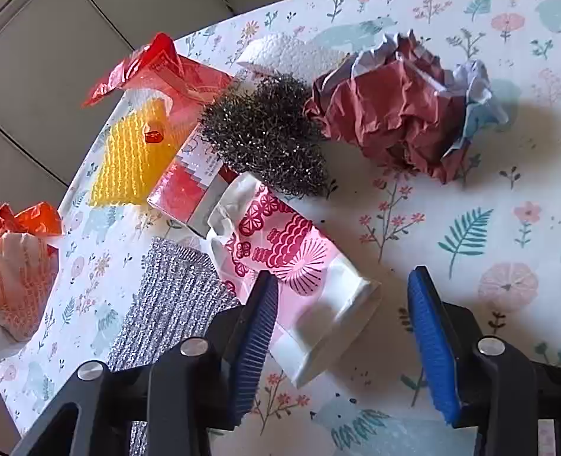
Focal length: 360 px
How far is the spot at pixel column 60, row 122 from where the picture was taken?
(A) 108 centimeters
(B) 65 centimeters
(B) 65 centimeters
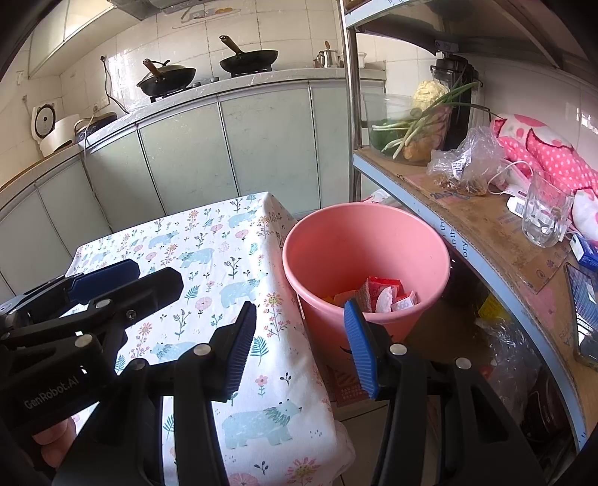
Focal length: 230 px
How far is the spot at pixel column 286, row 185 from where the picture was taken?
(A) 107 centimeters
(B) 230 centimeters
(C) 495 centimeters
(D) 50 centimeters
(A) 107 centimeters
